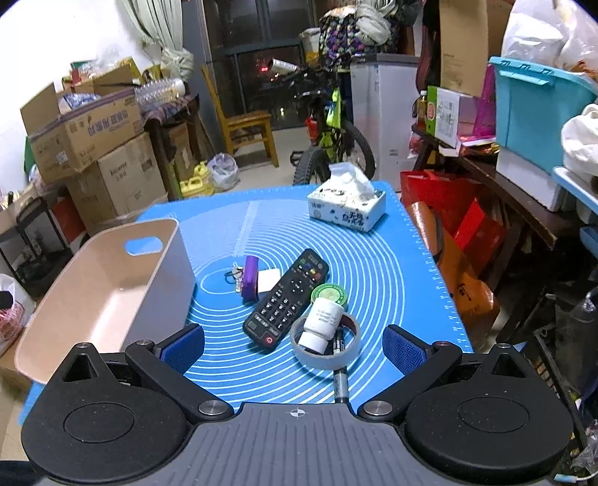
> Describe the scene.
A robot gripper faces a blue surface marked with white concentric rings, holding a handful of household items and a beige bin. The room around it is cluttered with cardboard boxes, bags and storage tubs. A bicycle and a wooden chair stand in the background.
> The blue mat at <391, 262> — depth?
about 44 cm
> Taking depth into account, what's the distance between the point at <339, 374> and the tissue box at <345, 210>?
about 31 cm
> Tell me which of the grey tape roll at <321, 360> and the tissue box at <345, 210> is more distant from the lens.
the tissue box
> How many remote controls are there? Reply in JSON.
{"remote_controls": 1}
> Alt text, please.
A two-fingered gripper in front of small everyday items on a blue mat in a cluttered room.
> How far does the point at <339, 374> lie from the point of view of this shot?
about 29 cm
